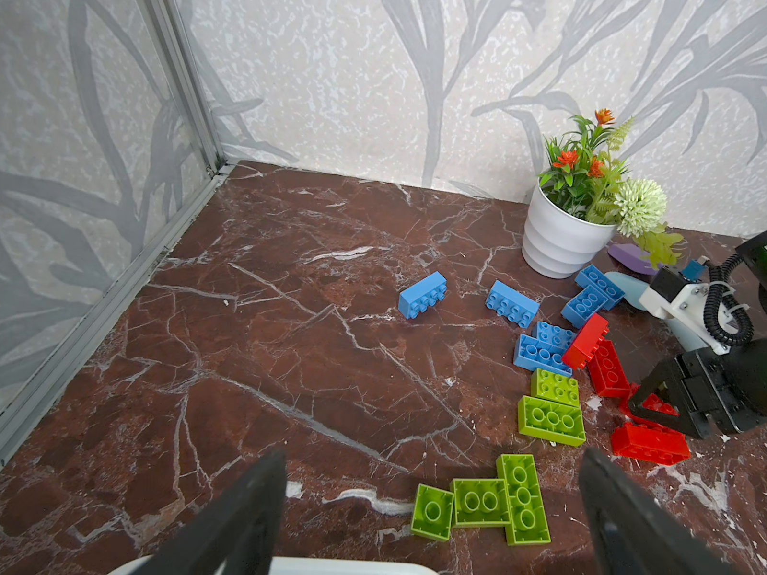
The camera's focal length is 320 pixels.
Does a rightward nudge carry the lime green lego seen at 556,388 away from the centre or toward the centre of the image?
Away from the centre
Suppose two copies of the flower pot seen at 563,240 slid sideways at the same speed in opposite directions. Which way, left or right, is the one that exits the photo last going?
Left
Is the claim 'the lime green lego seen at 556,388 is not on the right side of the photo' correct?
No
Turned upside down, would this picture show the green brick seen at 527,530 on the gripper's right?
No
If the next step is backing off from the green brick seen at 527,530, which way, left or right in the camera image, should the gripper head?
Left
